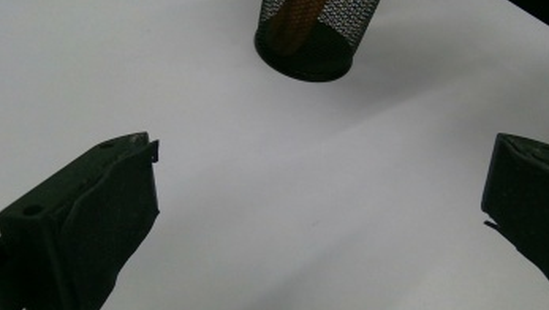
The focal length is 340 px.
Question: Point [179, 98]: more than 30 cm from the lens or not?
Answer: No

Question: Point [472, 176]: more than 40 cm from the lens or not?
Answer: No

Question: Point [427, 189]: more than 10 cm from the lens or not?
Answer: Yes

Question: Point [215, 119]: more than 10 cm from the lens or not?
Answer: Yes

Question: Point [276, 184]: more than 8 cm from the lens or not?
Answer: Yes

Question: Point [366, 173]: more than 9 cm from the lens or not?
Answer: Yes

